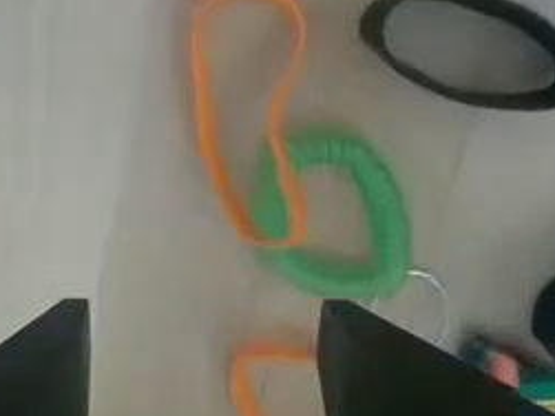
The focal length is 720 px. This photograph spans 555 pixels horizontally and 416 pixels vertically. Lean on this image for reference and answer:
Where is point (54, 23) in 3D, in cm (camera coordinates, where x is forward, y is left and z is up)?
(19.1, 6.2, 5.1)

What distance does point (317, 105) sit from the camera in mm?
206

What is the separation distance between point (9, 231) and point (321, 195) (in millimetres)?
94

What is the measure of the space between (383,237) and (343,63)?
5.2cm

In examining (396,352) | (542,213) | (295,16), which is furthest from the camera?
(542,213)

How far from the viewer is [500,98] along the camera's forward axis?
19.2cm

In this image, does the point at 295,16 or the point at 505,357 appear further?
the point at 505,357

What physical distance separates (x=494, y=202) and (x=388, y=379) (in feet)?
0.47

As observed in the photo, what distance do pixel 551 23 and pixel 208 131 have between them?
3.59 inches

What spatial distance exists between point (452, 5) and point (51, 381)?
161 mm

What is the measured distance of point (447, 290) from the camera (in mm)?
228

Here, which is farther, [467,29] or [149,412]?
[149,412]

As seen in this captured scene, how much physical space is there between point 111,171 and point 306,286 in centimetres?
6.7

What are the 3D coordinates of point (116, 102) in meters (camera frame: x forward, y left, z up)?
(0.200, 0.046, 0.030)

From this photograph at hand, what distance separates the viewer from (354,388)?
3.74 inches

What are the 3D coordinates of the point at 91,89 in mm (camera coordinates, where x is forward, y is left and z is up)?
(198, 53, 34)

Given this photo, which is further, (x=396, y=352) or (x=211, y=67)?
(x=211, y=67)

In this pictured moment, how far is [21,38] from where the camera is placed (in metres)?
0.19

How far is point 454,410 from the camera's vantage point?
0.08m

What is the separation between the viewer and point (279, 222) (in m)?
0.21

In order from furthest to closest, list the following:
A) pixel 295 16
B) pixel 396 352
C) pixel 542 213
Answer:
1. pixel 542 213
2. pixel 295 16
3. pixel 396 352

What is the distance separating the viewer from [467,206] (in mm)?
220

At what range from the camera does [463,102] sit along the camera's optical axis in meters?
0.19
